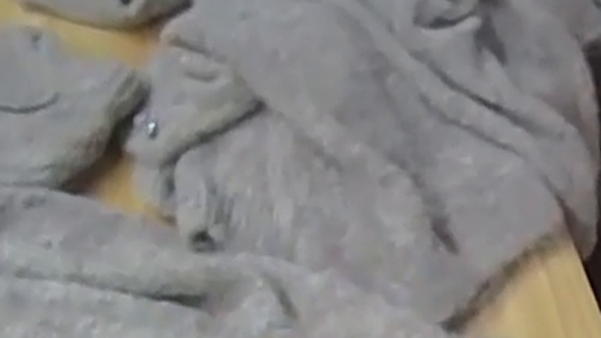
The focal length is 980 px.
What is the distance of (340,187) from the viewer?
2.137 ft

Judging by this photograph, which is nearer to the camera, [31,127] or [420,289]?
[420,289]

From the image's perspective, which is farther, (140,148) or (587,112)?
(587,112)

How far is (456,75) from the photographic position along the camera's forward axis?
71.2 cm

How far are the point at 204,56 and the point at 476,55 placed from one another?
7.91 inches

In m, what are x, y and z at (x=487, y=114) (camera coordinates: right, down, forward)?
(0.136, -0.039, 0.710)

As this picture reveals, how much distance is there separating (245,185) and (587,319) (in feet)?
0.813

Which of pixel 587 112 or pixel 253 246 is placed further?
pixel 587 112

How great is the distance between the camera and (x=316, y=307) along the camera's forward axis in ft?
1.992

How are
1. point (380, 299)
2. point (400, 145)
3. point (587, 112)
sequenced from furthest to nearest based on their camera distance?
1. point (587, 112)
2. point (400, 145)
3. point (380, 299)

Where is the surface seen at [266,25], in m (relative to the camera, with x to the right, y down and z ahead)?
(-0.025, -0.105, 0.717)

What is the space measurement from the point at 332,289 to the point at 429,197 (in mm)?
100

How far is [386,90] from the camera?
2.272 ft

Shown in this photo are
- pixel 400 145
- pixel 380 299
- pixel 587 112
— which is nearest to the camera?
pixel 380 299

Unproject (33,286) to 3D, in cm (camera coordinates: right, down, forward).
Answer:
(-15.5, 6.8, 58.4)

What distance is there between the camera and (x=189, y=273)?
0.601 metres

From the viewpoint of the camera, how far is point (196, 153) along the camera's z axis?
688 mm

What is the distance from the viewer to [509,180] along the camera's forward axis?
69.5 cm

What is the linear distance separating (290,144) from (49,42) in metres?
0.231

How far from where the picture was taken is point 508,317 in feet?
2.100

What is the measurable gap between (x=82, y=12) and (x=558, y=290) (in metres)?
0.452

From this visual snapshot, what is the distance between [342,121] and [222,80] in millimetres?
88

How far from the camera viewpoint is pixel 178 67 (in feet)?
2.305
